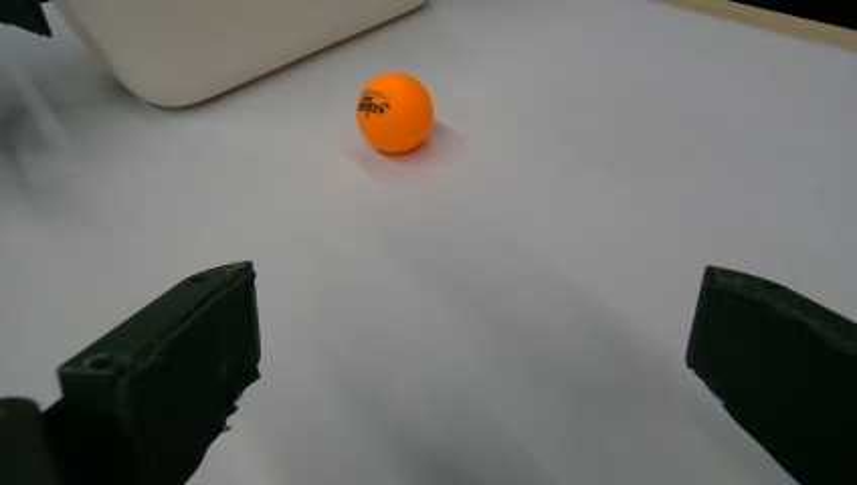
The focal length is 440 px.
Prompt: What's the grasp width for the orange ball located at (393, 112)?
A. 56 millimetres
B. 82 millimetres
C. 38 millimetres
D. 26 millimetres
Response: C. 38 millimetres

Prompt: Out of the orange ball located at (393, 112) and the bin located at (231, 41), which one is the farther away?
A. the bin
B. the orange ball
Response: A. the bin

